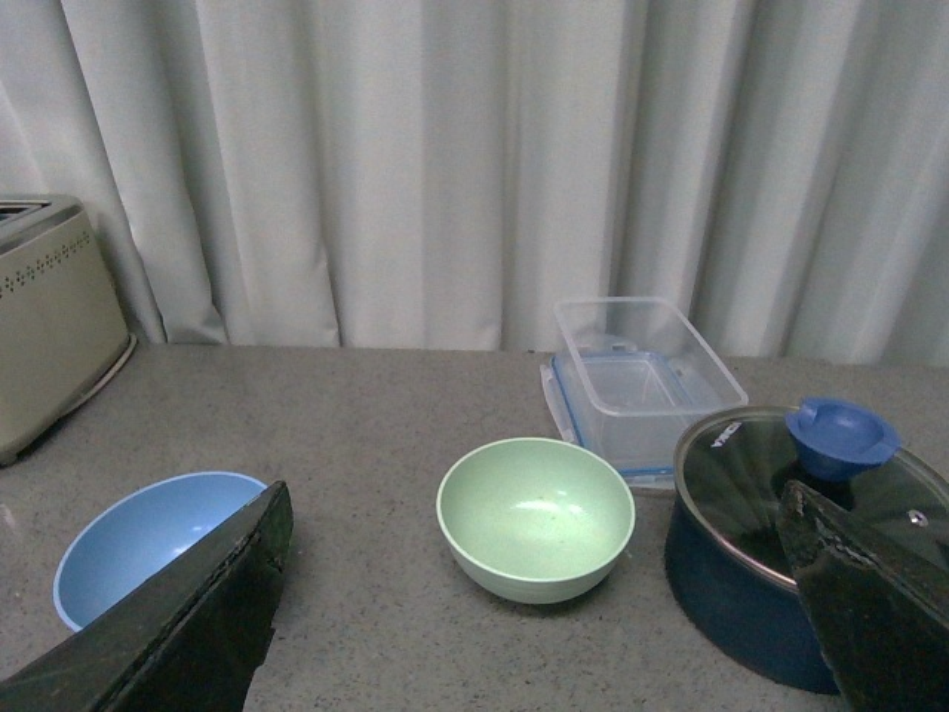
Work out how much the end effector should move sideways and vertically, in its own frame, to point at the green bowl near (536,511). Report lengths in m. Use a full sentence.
It's 0.038 m to the right and 0.257 m down in the gripper's frame.
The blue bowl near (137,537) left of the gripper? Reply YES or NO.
YES
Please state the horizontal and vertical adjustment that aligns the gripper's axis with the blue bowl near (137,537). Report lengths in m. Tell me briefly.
It's 0.244 m to the left and 0.239 m down.
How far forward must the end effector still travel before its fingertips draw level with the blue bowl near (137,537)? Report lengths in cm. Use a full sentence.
Projected onto the approach axis, the distance from the fingertips to the blue bowl near (137,537) comes to 21.5 cm.
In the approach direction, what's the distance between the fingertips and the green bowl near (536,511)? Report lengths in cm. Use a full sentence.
To be level with the green bowl near (536,511), the gripper must still advance 26.2 cm.
